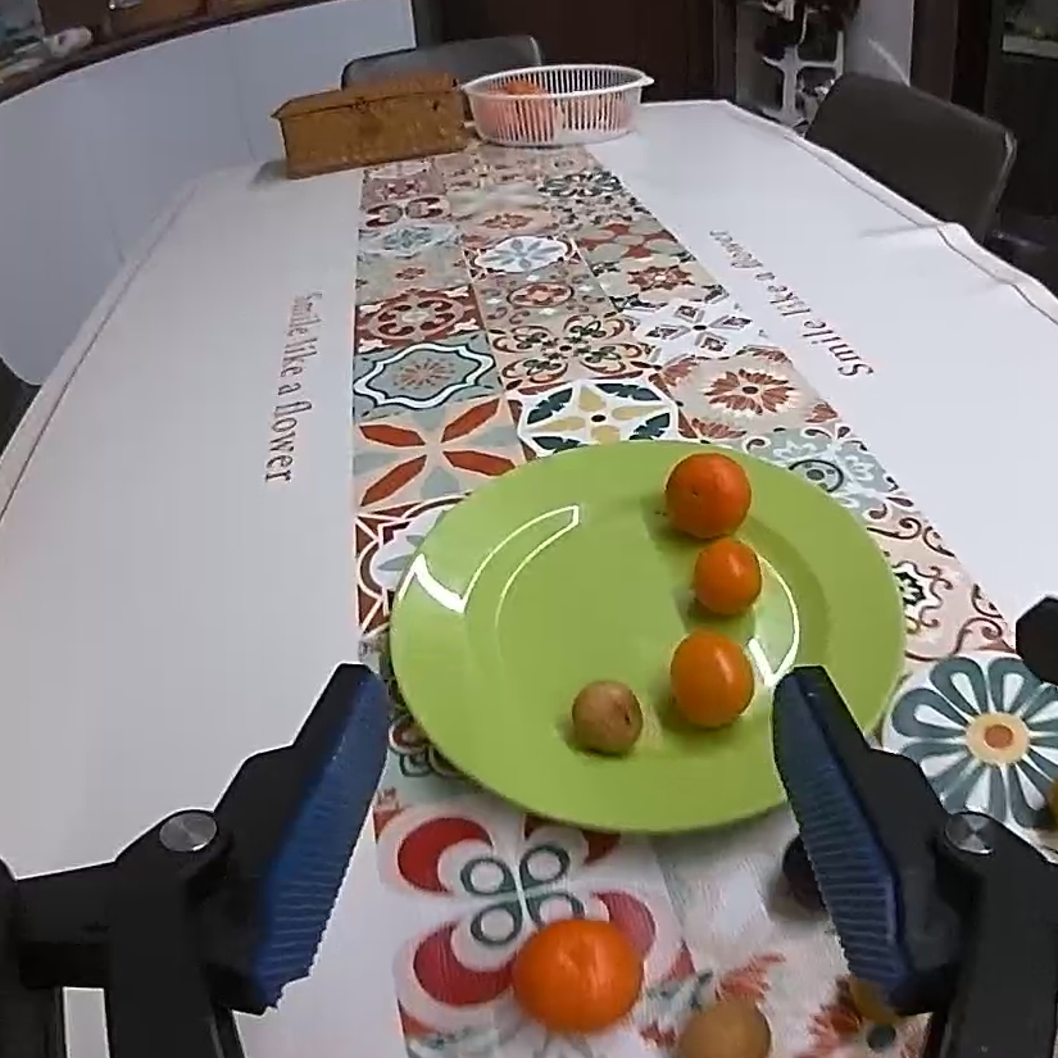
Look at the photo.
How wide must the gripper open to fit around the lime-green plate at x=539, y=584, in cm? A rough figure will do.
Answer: Something like 22 cm.
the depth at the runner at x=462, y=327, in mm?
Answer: That's 586 mm.
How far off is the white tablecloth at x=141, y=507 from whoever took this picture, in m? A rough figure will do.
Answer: I'd say 0.44 m.
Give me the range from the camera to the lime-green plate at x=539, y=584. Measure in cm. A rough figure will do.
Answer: 36 cm or so.
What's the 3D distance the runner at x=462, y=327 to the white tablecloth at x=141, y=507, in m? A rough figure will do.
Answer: Estimated: 0.27 m.
